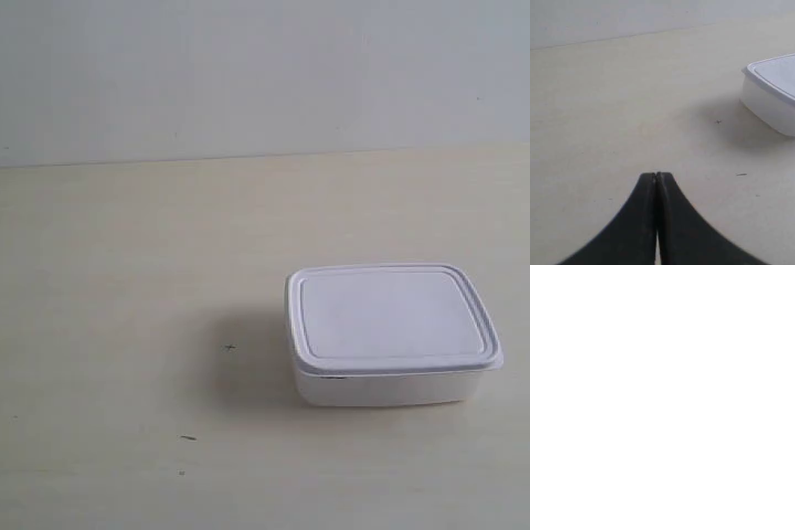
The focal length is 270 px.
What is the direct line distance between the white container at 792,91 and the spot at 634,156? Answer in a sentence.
The actual distance between the white container at 792,91 and the spot at 634,156 is close to 23.7 centimeters.

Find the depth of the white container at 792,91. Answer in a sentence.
The white container at 792,91 lies at roughly 38.6 centimeters from the camera.

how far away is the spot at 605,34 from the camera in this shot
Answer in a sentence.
Relative to the camera, the spot at 605,34 sits at a depth of 65.1 centimeters.

